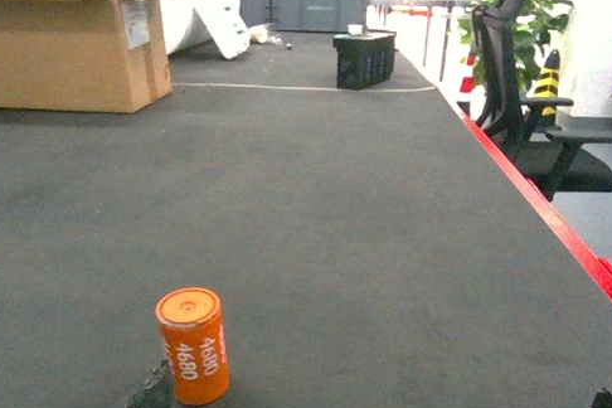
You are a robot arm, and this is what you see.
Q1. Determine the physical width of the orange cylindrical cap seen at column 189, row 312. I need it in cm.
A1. 4.2

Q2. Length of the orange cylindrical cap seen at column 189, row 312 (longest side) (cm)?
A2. 8.8

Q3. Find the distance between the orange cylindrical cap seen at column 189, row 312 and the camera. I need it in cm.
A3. 35.3

